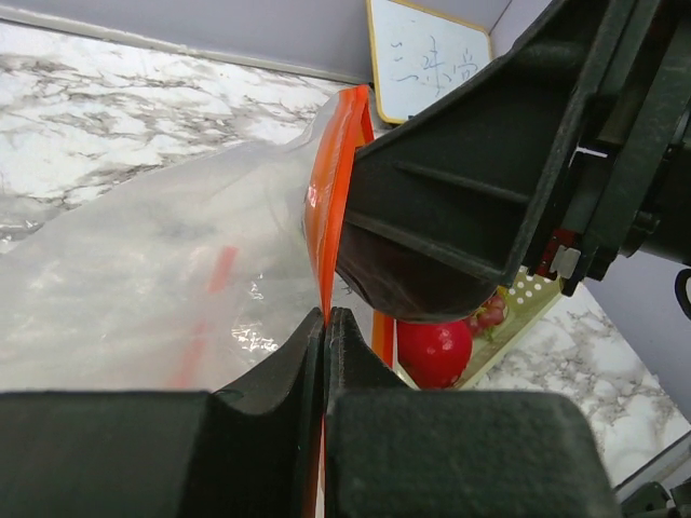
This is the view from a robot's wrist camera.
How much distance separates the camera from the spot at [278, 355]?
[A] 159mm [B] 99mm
[B] 99mm
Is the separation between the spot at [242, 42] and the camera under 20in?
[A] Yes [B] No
[B] No
